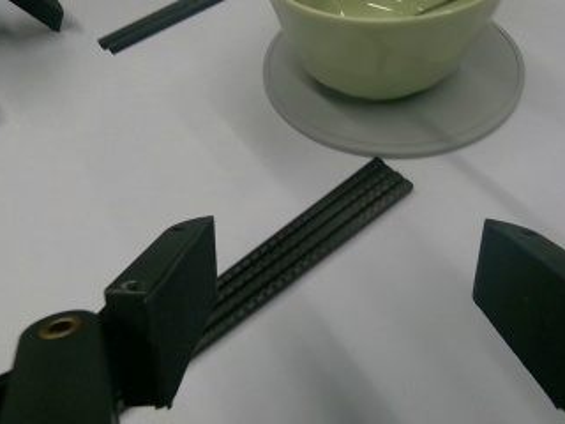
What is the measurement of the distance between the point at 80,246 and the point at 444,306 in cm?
17.2

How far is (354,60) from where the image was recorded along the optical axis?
0.572ft

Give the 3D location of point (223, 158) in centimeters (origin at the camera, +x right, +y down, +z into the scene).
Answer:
(-3.2, -3.0, 21.5)

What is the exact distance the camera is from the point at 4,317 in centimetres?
17.9

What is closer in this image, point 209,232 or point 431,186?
point 209,232

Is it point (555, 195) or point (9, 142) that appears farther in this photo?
point (9, 142)

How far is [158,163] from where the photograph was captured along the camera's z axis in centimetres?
21.9

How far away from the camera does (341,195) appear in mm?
187

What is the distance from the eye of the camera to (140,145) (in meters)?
0.228

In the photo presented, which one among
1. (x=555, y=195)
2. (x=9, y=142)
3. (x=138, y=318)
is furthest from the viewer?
(x=9, y=142)

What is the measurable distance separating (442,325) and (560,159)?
0.370 ft

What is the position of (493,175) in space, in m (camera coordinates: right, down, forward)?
(0.107, -0.018, 0.187)

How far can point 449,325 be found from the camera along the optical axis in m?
0.152

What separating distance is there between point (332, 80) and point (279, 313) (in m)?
0.120

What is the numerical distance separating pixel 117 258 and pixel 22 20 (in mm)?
256

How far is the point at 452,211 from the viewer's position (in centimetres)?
18.0

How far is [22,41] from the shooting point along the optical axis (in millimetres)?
304
